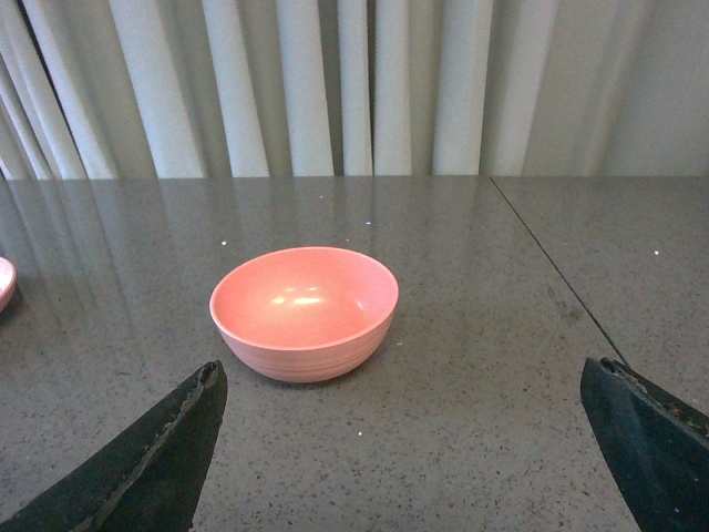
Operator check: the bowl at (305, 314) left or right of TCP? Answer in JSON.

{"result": "left"}

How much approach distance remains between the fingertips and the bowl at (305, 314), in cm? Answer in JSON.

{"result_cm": 23.2}

